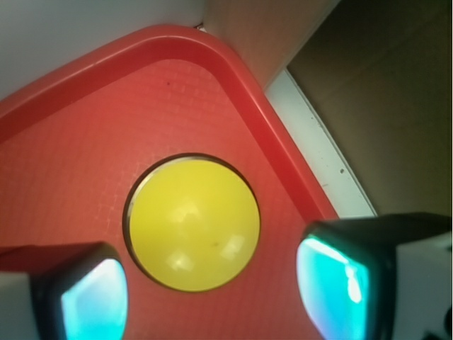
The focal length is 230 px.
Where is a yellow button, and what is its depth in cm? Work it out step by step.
Location: (192, 229)
Endpoints: (135, 191), (251, 257)
Apparent size = √((251 − 135)² + (257 − 191)²) = 133 px
Physical size ≈ 7.1 cm
Distance = focal length × physical size ÷ apparent size = 230 × 7.1 ÷ 133 = 12.3 cm
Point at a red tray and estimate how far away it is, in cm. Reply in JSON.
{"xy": [164, 91], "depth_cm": 16.6}
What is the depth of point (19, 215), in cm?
14.1
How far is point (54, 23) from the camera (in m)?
0.12
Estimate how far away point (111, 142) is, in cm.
15.6
